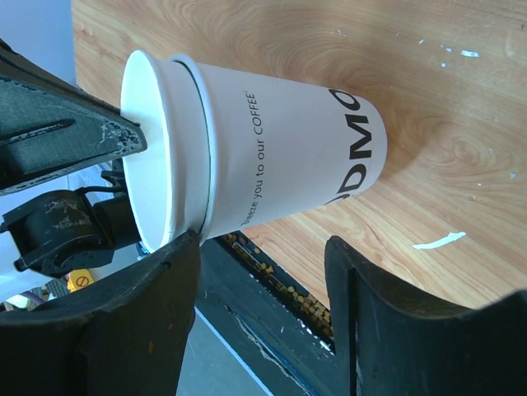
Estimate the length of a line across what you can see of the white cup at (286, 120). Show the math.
Actual size ~ 12.9 cm
Endpoints: (144, 151), (370, 103)
Apparent size = sqrt((370 - 144)**2 + (151 - 103)**2) = 231 px
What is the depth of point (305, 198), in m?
0.173
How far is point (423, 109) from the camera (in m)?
0.202
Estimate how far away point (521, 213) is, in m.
0.181
